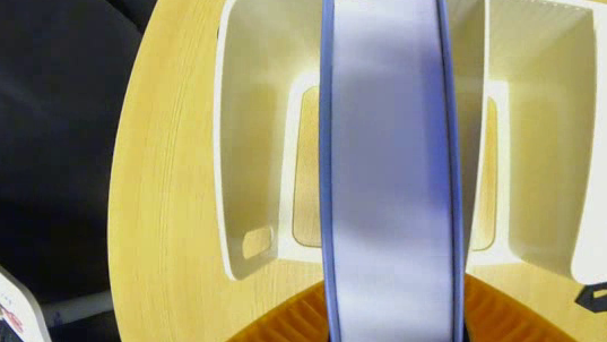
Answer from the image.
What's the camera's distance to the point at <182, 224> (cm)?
Around 37.9cm.

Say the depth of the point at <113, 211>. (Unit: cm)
Around 39.8cm.

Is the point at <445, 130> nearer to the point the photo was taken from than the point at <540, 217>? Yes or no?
Yes.

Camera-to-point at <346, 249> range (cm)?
Around 11.0cm.

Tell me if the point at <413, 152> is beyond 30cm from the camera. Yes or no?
No.

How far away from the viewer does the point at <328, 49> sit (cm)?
Around 11.3cm.

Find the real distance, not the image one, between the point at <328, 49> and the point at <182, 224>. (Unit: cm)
Around 32.3cm.

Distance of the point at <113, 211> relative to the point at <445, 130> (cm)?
Around 41.3cm.

